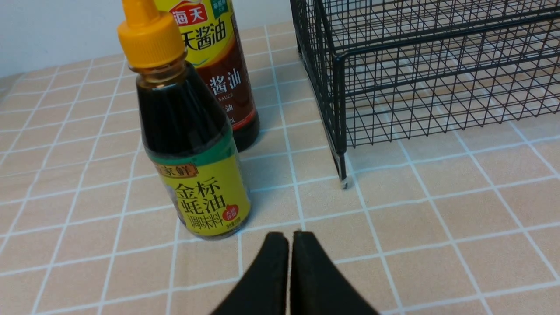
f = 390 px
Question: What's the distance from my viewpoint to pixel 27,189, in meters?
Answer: 0.364 m.

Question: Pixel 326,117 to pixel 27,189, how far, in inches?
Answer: Roughly 11.1 in in a straight line.

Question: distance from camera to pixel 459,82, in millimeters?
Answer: Roughly 387 mm.

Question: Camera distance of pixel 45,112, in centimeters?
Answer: Somewhere near 46.3 cm.

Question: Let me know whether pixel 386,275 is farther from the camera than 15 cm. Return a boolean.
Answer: True

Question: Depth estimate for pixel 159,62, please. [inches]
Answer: Close to 8.1 in.

